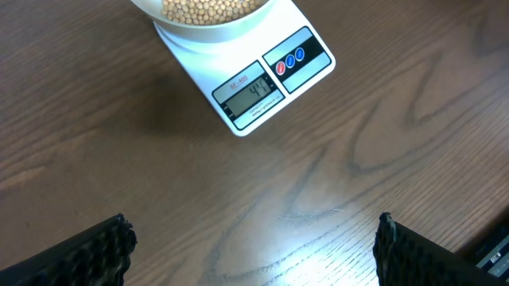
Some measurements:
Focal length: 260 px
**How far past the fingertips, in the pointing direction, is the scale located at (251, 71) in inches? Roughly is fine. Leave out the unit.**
9

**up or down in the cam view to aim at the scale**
up

